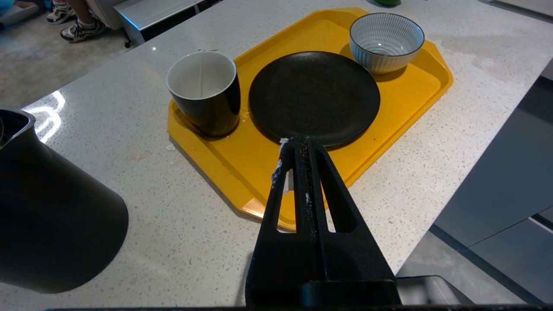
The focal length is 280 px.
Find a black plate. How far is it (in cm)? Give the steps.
Position in the image: (313, 90)
Opposite edges: (250, 89), (379, 105)
Apparent size = √((379 - 250)² + (105 - 89)²) = 130 px
Actual size ≈ 20.1 cm
Depth = focal length × actual size / apparent size = 280 × 20.1 / 130 = 43.3 cm
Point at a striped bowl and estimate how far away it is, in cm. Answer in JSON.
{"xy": [386, 36], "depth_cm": 49.3}
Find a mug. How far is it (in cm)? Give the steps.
Position in the image: (202, 76)
Opposite edges: (197, 52), (212, 137)
Apparent size = √((212 - 197)² + (137 - 52)²) = 86 px
Actual size ≈ 11.7 cm
Depth = focal length × actual size / apparent size = 280 × 11.7 / 86 = 38.1 cm
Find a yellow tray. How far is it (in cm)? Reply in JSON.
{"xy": [235, 159], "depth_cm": 40.2}
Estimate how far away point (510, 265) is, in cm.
92.9
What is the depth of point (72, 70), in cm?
182.1
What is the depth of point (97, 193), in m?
0.32
